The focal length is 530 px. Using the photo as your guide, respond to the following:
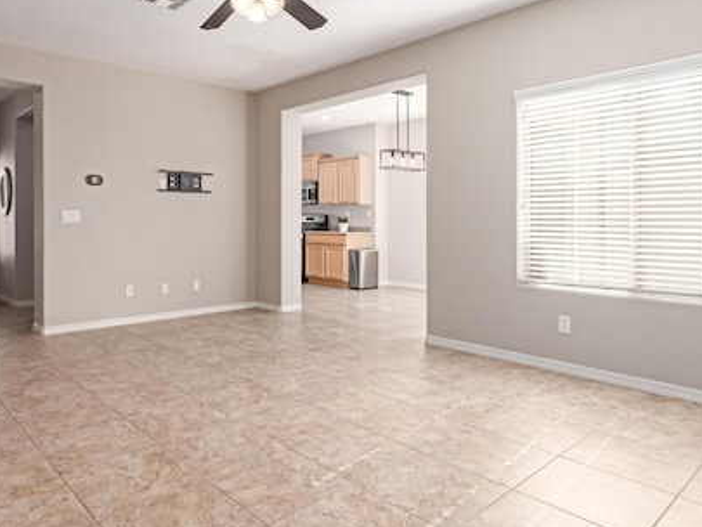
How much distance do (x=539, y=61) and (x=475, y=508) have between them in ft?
10.8

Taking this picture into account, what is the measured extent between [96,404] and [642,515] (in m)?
2.87

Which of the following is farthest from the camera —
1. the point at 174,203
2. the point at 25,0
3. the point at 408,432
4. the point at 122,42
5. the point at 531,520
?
the point at 174,203

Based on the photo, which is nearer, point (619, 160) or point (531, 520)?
point (531, 520)

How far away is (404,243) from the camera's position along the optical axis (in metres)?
9.60

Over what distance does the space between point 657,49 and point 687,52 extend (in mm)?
171

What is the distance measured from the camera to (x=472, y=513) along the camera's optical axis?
224 cm

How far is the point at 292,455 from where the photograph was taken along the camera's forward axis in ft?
8.78

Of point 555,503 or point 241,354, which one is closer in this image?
point 555,503

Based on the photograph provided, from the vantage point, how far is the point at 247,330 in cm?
556

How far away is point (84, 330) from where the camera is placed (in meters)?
5.32

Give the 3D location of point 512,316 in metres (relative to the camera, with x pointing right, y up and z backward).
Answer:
(1.27, -0.41, -4.50)

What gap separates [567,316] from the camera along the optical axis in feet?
13.8

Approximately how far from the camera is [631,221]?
12.7ft

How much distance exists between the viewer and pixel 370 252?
363 inches

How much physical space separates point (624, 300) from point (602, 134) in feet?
3.87

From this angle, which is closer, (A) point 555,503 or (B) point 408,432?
(A) point 555,503

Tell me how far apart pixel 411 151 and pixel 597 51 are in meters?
4.68

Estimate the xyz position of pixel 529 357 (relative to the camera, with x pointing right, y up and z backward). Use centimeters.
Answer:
(137, -72, -442)

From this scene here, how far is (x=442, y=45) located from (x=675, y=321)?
2.80 m

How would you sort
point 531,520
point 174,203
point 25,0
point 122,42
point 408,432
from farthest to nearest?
point 174,203 > point 122,42 > point 25,0 > point 408,432 > point 531,520

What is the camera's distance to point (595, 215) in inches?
160

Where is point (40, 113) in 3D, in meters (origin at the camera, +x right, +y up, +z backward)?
(-3.12, 1.50, -4.97)
